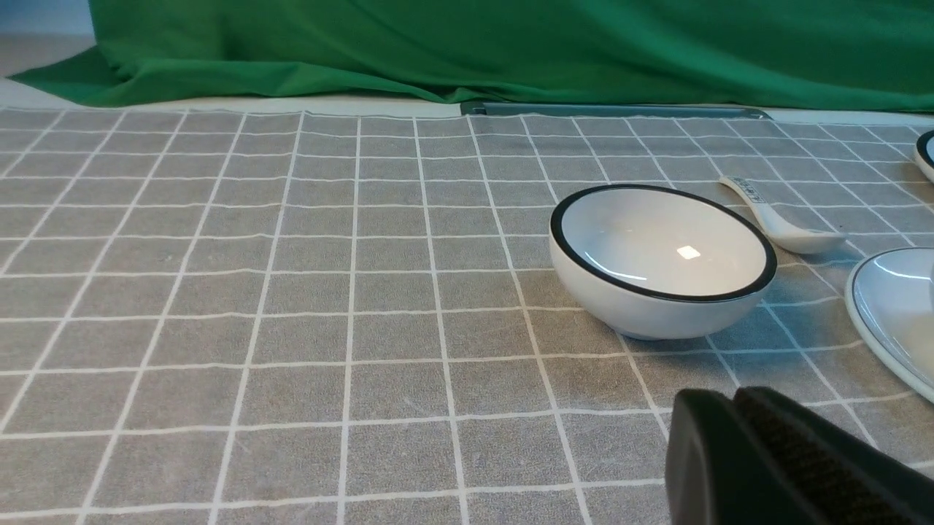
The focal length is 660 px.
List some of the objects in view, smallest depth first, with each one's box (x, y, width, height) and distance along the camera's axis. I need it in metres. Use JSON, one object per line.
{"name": "white bowl", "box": [549, 184, 228, 156], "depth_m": 0.372}
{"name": "white plate", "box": [845, 248, 89, 154], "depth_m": 0.380}
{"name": "white ceramic spoon", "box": [719, 176, 127, 78], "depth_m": 0.429}
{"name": "green cloth", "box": [13, 0, 921, 112], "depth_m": 0.651}

